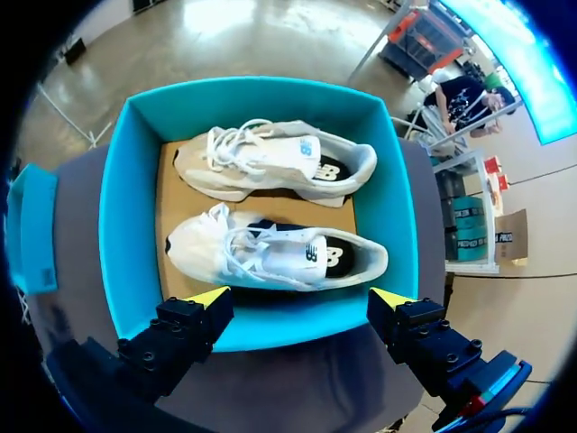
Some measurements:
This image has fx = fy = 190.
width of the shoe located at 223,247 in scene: 7.6 centimetres
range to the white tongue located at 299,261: 19.1 centimetres
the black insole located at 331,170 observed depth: 28.9 centimetres
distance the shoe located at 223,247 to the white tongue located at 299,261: 8.6 centimetres
